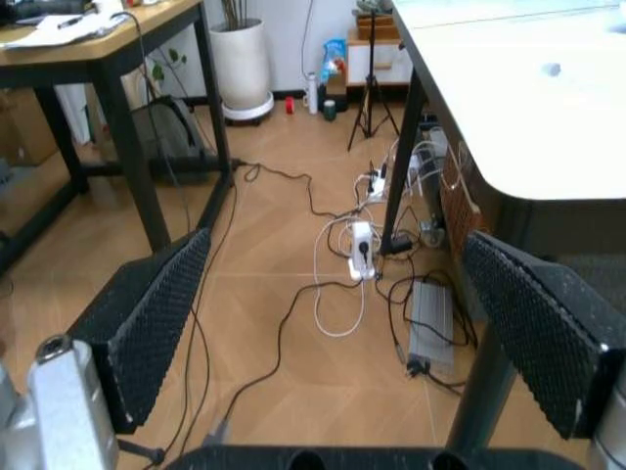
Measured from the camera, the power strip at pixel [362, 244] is 120 cm away.
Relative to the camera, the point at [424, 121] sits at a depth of 183 cm.
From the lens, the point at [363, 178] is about 173 cm away.
